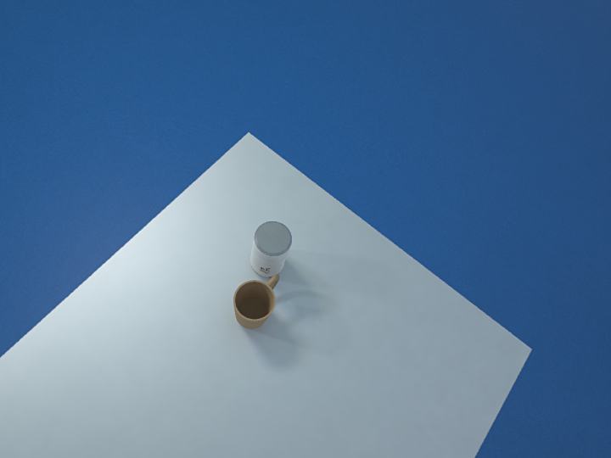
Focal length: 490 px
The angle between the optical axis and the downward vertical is 26°.
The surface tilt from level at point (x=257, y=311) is 0°.
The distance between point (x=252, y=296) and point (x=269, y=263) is 0.082 meters.
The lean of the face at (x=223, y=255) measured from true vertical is 90°.
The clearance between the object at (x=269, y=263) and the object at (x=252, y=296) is 0.013 meters.
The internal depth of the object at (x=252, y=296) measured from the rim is 0.083 meters.
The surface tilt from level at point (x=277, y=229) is 0°.
